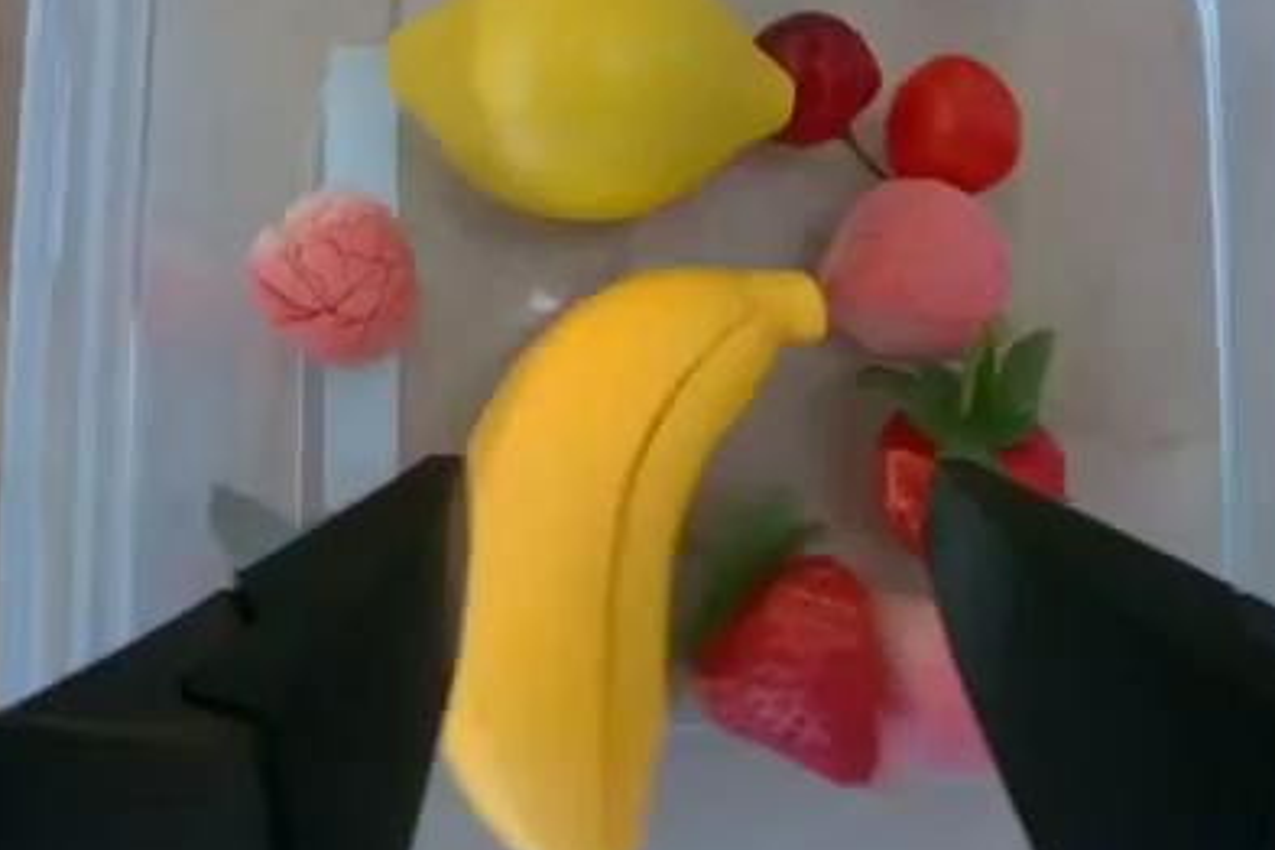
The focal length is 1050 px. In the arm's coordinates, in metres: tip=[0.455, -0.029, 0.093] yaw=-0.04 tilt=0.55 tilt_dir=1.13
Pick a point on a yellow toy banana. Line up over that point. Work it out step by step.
Yellow toy banana: at (579, 549)
Where the gripper would land: (609, 496)
Gap right in the image ~ -0.005 m
Gap up in the image ~ -0.007 m
Image right, in the arm's axes = (cos(yaw), sin(yaw)) = (cos(-0.04), sin(-0.04)) = (0.999, -0.040)
Image up, in the arm's axes = (-sin(yaw), cos(yaw)) = (0.040, 0.999)
Move = gap right * image right + gap up * image up = -0.005 * (0.999, -0.040) + (-0.007) * (0.040, 0.999) = (-0.005, -0.007) m
Target = tip + move = (0.455, -0.029) + (-0.005, -0.007) = (0.450, -0.036) m
Distance to move = sqrt((-0.005)**2 + (-0.007)**2) = 0.009 m
Lined up already (within 0.02 m)? 0.009 < 0.02, so yes
